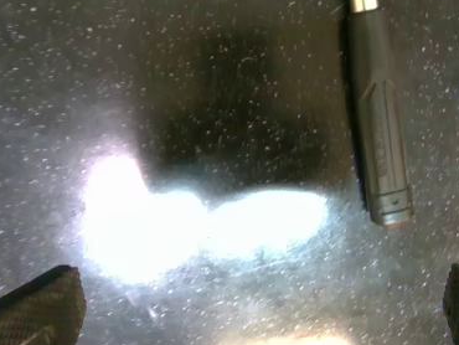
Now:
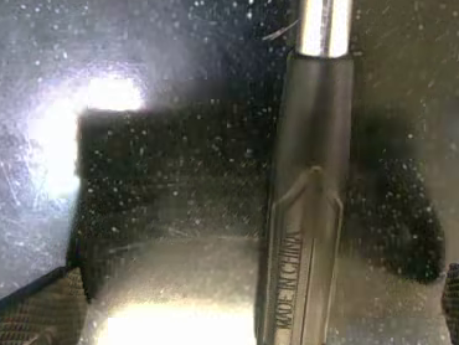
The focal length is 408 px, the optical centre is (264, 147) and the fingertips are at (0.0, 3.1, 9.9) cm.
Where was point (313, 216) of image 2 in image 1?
[383, 98]
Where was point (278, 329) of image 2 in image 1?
[380, 178]
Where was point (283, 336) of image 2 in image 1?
[384, 182]
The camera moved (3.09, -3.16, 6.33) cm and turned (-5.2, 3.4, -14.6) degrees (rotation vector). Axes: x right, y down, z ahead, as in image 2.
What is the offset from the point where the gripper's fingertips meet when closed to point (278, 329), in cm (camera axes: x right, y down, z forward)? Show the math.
Same point in image 1: (380, 178)
Lens distortion: small
Corrected for the turn = (380, 178) rotated by (5.2, -3.4, 14.6) degrees = (347, 166)
Parallax in y = 166 - 329 = -163 px
Pixels from centre = 166 - 147 = 19 px
Depth = (focal length * move down - pixels from centre * move ahead) / parallax = (408 * (-3.16) - 19 * 6.33) / (-163) = (-1289.28 - 120.27) / (-163) = -1409.55 / (-163) = 8.6 cm
Right of the camera = (x - centre x) * depth / focal length = (278 - 264) * 8.6 / 408 = 0.3 cm
Down from the camera = (y - centre y) * depth / focal length = (329 - 147) * 8.6 / 408 = 3.8 cm
Offset = (right, down, depth) - fingertips = (0.3, 3.8, 8.6) - (0.0, 3.1, 9.9) = (0.3, 0.7, -1.3) cm
Between the fingers? yes
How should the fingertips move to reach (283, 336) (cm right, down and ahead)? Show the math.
Same point in image 1: (384, 182)
Lens distortion: small
Corrected for the turn = (384, 182) rotated by (5.2, -3.4, 14.6) degrees = (350, 170)
Parallax in y = 170 - 336 = -166 px
Pixels from centre = 170 - 147 = 23 px
Depth = (focal length * move down - pixels from centre * move ahead) / parallax = (408 * (-3.16) - 23 * 6.33) / (-166) = (-1289.28 - 145.59) / (-166) = -1434.87 / (-166) = 8.6 cm
Right of the camera = (x - centre x) * depth / focal length = (283 - 264) * 8.6 / 408 = 0.4 cm
Down from the camera = (y - centre y) * depth / focal length = (336 - 147) * 8.6 / 408 = 4.0 cm
Offset = (right, down, depth) - fingertips = (0.4, 4.0, 8.6) - (0.0, 3.1, 9.9) = (0.4, 0.9, -1.3) cm
Between the fingers? yes
